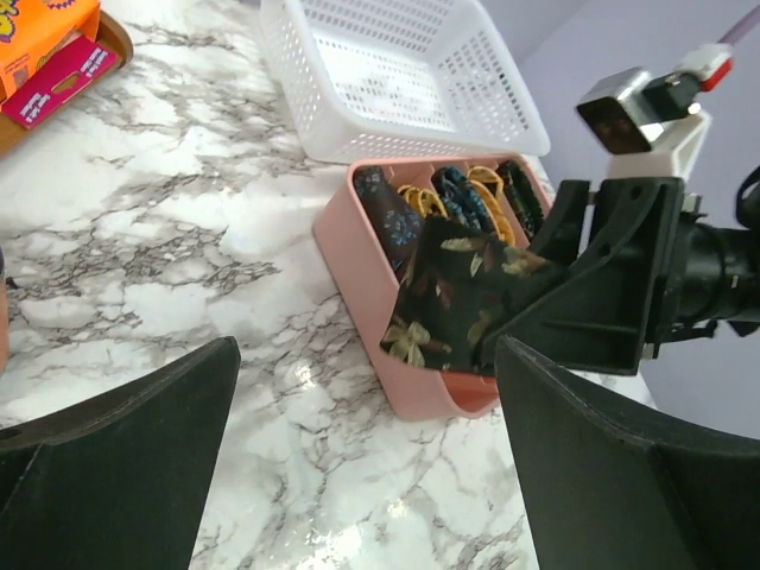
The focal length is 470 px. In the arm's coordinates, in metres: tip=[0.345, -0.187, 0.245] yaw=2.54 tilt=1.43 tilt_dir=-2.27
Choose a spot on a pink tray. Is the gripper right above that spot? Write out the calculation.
Pink tray: pixel (420, 394)
Spot straight below the gripper: (183, 458)
Gap right in the image: about 0.162 m
Gap up in the image: about 0.059 m
Image right, in the arm's axes = (cos(yaw), sin(yaw)) = (cos(2.54), sin(2.54)) = (-0.824, 0.566)
Image up, in the arm's axes = (-sin(yaw), cos(yaw)) = (-0.566, -0.824)
Move = gap right * image right + gap up * image up = 0.162 * (-0.824, 0.566) + 0.059 * (-0.566, -0.824) = (-0.167, 0.043) m
New position = tip + move = (0.345, -0.187) + (-0.167, 0.043) = (0.178, -0.144) m
Distance to move = sqrt((-0.167)^2 + 0.043^2) = 0.172 m
Lined up (within 0.02 m)? 0.172 >= 0.02, so no
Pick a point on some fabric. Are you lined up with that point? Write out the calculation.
Fabric: pixel (468, 282)
Spot straight below the gripper: (183, 458)
Gap right in the image: about 0.070 m
Gap up in the image: about 0.059 m
Image right, in the arm's axes = (cos(yaw), sin(yaw)) = (cos(2.54), sin(2.54)) = (-0.824, 0.566)
Image up, in the arm's axes = (-sin(yaw), cos(yaw)) = (-0.566, -0.824)
Move = gap right * image right + gap up * image up = 0.070 * (-0.824, 0.566) + 0.059 * (-0.566, -0.824) = (-0.091, -0.009) m
New position = tip + move = (0.345, -0.187) + (-0.091, -0.009) = (0.254, -0.196) m
Distance to move = sqrt((-0.091)^2 + (-0.009)^2) = 0.091 m
Lined up (within 0.02 m)? 0.091 >= 0.02, so no
